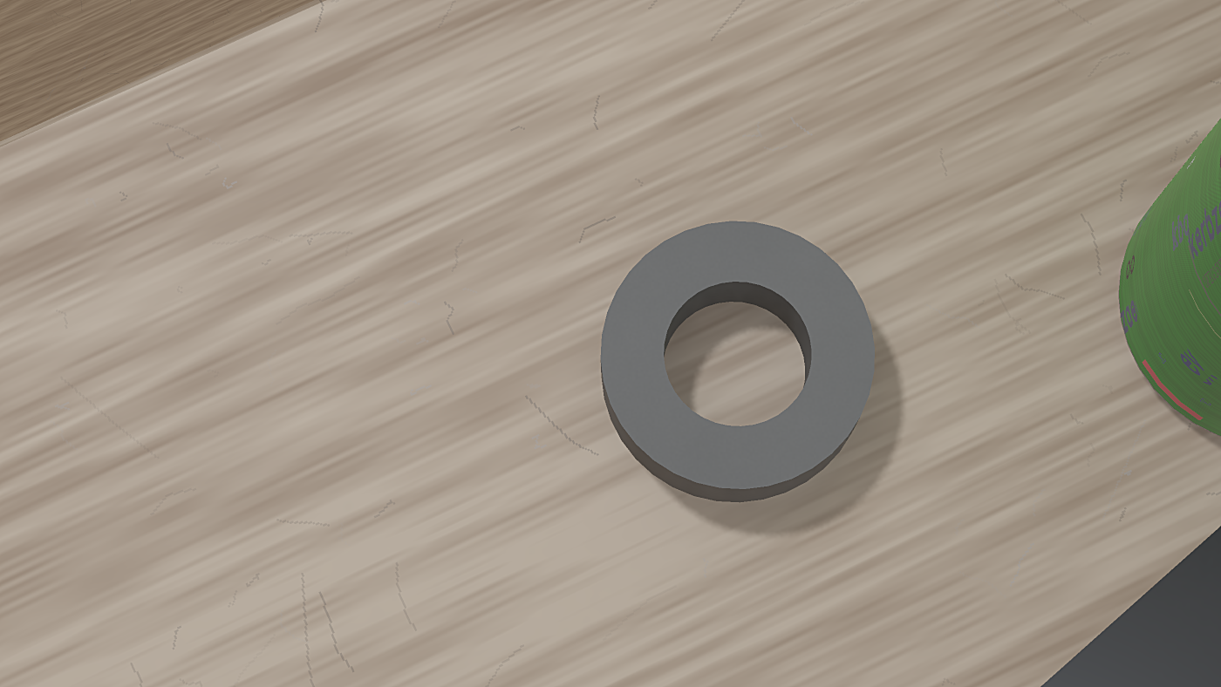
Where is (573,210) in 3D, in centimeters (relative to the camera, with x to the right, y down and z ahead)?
(-0.8, -3.0, 54.9)

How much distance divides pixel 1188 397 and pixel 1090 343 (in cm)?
3.0

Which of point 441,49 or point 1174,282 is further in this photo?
point 441,49

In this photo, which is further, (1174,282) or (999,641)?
(999,641)

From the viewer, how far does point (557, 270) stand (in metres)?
0.55

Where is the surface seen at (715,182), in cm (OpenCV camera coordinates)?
(2.4, -3.7, 55.0)

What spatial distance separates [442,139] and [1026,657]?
0.574ft

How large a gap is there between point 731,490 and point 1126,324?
0.10 meters

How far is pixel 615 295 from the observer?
525mm

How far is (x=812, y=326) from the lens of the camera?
20.60 inches

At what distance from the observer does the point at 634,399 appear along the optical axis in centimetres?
52.0

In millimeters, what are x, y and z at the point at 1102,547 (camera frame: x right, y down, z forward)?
(108, 45, 532)

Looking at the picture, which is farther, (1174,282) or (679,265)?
(679,265)

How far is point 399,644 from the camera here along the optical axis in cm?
52.8

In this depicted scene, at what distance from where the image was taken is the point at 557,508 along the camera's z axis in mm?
534

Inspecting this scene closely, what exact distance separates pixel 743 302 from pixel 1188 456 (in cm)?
10.4

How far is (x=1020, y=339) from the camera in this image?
542 mm

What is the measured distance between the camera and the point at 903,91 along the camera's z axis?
21.83 inches

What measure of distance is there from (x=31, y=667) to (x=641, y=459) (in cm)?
14.1

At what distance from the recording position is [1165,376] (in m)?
0.52
